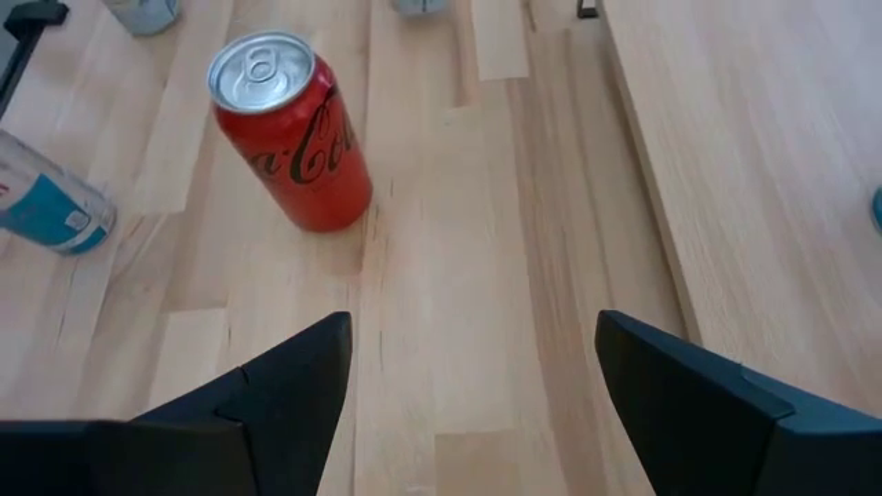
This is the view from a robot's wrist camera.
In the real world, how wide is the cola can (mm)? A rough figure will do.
60mm.
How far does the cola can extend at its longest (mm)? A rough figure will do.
128mm.
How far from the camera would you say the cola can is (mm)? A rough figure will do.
221mm.
